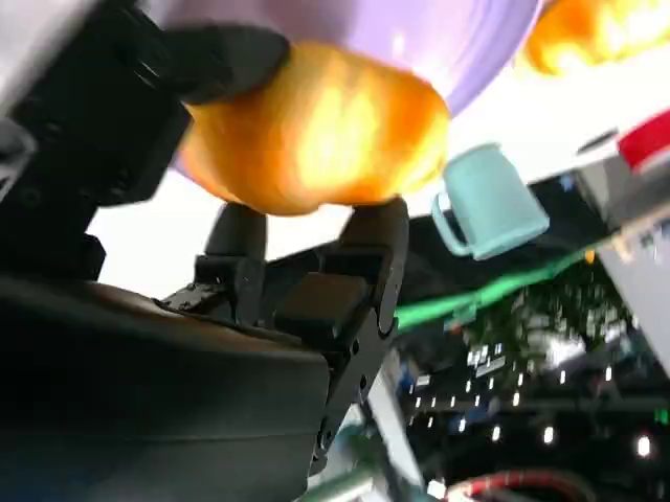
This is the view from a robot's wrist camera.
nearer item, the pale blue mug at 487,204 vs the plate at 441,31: the plate
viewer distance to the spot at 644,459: 4.0 m
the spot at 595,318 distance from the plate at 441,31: 4.4 m
